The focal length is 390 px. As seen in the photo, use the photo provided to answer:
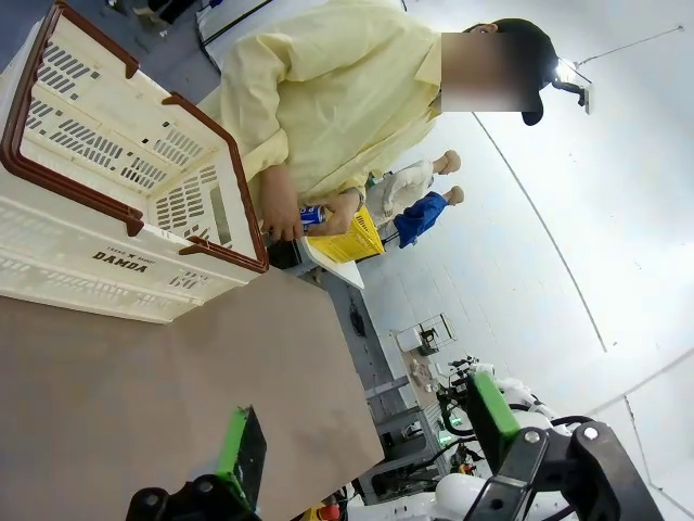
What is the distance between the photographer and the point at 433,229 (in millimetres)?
4690

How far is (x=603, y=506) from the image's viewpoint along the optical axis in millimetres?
67

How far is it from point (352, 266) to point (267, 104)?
3.619 ft

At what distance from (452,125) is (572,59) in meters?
1.946

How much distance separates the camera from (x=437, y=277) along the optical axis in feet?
14.912

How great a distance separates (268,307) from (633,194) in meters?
4.607

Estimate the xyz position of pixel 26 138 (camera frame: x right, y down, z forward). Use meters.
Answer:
(-0.458, -0.184, 0.402)

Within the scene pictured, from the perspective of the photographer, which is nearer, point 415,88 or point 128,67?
point 128,67

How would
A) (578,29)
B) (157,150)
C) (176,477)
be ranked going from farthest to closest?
(578,29), (157,150), (176,477)

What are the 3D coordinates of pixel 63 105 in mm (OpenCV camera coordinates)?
(-381, -217, 395)

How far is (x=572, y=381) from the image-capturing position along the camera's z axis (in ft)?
11.975

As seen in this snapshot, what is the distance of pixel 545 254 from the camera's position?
13.330ft

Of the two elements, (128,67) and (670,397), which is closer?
(128,67)

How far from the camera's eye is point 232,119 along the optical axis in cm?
77.9

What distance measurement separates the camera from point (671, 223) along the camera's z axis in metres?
3.430

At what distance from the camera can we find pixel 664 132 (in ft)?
11.711

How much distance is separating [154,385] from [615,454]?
1.817 ft

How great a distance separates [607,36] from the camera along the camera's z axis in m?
3.859

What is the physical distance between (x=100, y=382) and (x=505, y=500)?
1.610 feet

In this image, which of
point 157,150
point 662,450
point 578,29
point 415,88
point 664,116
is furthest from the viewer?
point 578,29

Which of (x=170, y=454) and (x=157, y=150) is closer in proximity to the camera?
(x=170, y=454)

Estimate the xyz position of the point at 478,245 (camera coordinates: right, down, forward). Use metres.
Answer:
(1.526, -0.255, 4.412)

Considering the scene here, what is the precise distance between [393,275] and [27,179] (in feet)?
15.190
